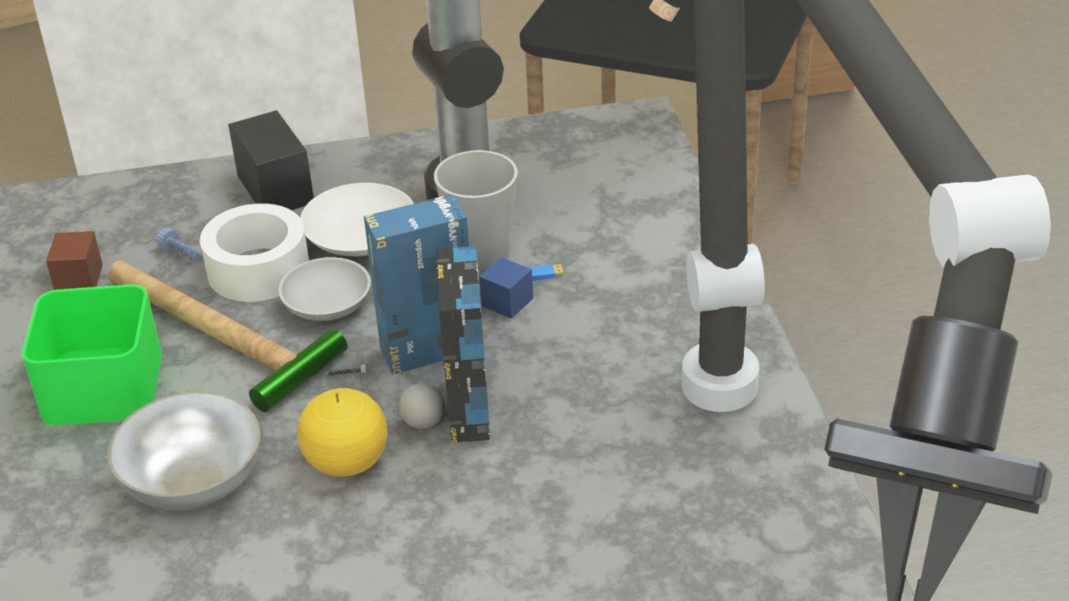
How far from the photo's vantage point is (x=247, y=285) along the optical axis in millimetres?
1677

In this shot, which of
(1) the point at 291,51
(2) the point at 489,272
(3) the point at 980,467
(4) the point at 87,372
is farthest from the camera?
(1) the point at 291,51

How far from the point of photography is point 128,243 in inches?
70.03

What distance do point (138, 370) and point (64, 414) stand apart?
8.8cm

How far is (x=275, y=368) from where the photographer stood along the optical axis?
158.5 cm

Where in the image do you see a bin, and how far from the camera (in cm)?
(92,335), 162.4 cm

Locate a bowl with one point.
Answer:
[325,289]

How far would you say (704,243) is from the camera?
144.8 cm

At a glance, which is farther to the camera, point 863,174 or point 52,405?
point 863,174

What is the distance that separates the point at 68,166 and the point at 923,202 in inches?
66.96

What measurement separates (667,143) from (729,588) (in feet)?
2.23

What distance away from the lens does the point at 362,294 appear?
1676mm

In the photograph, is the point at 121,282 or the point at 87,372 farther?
the point at 121,282

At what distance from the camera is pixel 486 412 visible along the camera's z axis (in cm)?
149.2

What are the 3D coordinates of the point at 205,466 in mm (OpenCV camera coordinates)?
(-304, 153, 1496)

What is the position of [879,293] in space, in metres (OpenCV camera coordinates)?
(0.611, -0.013, 2.871)

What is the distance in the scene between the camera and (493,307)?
1.66 meters

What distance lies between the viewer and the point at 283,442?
4.994ft

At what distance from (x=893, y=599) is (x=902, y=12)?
111.13 inches
